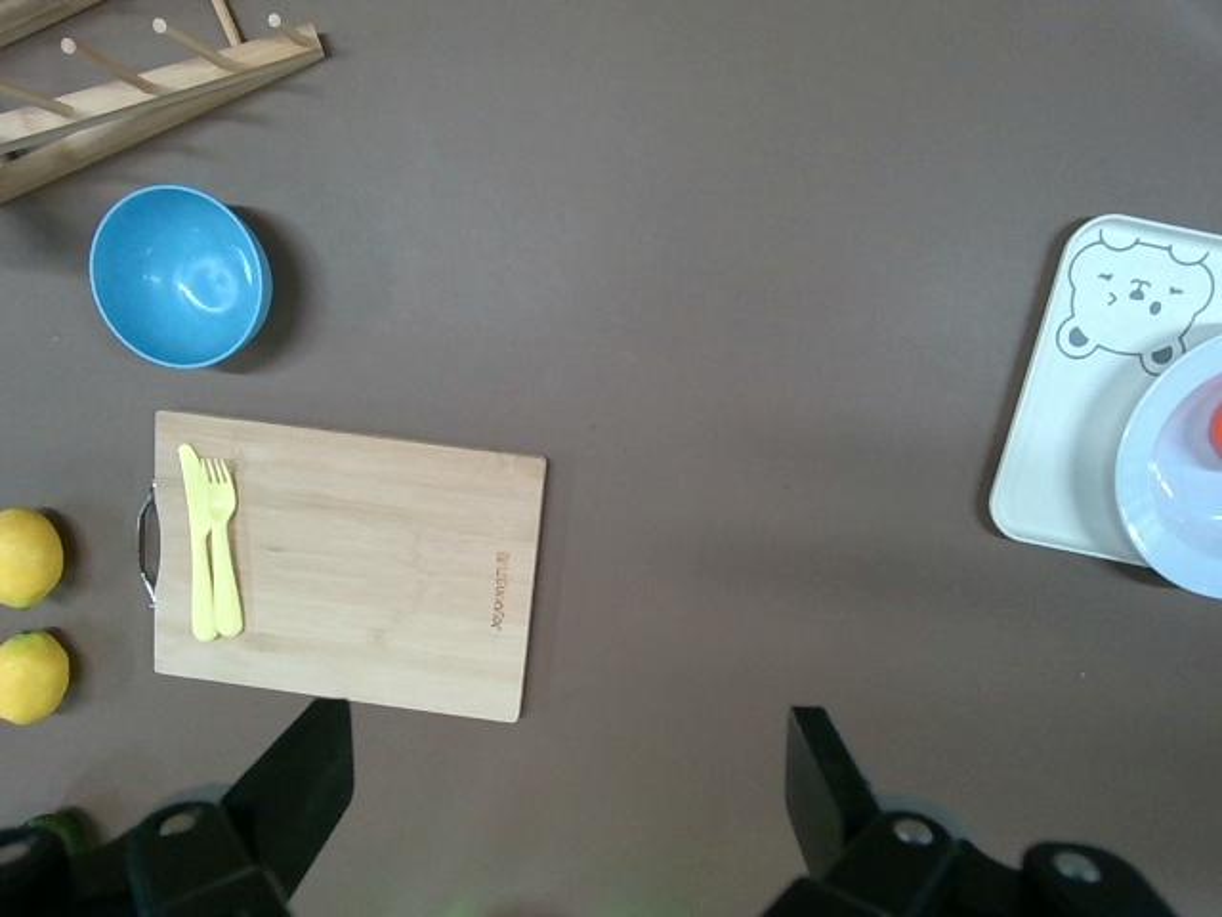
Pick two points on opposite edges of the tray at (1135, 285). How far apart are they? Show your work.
Actual size ≈ 26.7 cm
Opposite edges: (1065, 548), (1161, 224)
Size in the image = √((1161 - 1065)² + (548 - 224)²) = 338 px
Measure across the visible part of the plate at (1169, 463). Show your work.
Actual size ≈ 17.4 cm
Opposite edges: (1168, 367), (1168, 579)
Size in the image = 579 - 367 = 212 px
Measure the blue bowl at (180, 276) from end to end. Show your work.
Actual size ≈ 13.2 cm
Opposite edges: (115, 334), (240, 219)
Size in the image = √((240 - 115)² + (334 - 219)²) = 170 px
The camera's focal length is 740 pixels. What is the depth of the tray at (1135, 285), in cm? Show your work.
Depth = focal length · actual size / size in the image = 740 · 26.7 / 338 = 58.5 cm
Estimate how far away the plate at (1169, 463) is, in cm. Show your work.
Depth = focal length · actual size / size in the image = 740 · 17.4 / 212 = 60.7 cm
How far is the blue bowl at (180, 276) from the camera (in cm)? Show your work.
Depth = focal length · actual size / size in the image = 740 · 13.2 / 170 = 57.5 cm
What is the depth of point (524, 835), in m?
0.684
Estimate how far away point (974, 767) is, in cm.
65.6
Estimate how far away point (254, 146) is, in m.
0.588
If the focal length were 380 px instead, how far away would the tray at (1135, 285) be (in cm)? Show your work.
Depth = focal length · actual size / size in the image = 380 · 26.7 / 338 = 30.0 cm
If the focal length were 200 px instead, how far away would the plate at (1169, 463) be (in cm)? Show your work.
Depth = focal length · actual size / size in the image = 200 · 17.4 / 212 = 16.4 cm
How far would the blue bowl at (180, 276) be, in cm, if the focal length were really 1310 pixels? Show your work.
Depth = focal length · actual size / size in the image = 1310 · 13.2 / 170 = 101.7 cm
